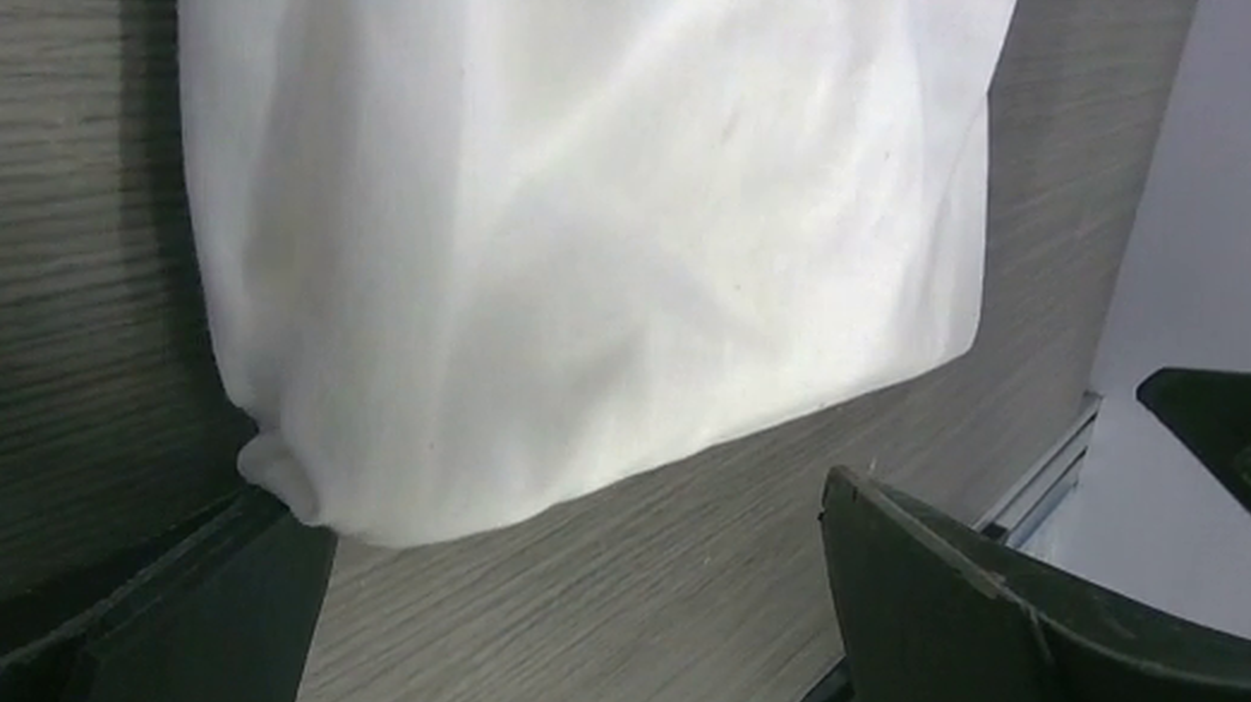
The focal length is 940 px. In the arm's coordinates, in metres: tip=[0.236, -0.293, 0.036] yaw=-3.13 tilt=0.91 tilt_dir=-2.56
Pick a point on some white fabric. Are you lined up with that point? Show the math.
White fabric: pixel (727, 63)
Spot straight below the gripper: (509, 460)
Offset right in the picture ≈ 0.054 m
Offset up in the picture ≈ 0.059 m
Picture right, in the arm's axes = (cos(yaw), sin(yaw)) = (cos(-3.13), sin(-3.13)) = (-1.000, -0.012)
Picture up, in the arm's axes = (-sin(yaw), cos(yaw)) = (0.012, -1.000)
Move = offset right × picture right + offset up × picture up = 0.054 × (-1.000, -0.012) + 0.059 × (0.012, -1.000) = (-0.053, -0.060) m
Goal = tip + move = (0.236, -0.293) + (-0.053, -0.060) = (0.183, -0.353) m
Length of the move = √((-0.053)² + (-0.060)²) = 0.080 m
Lined up (within 0.02 m)? 0.080 ≥ 0.02, so no
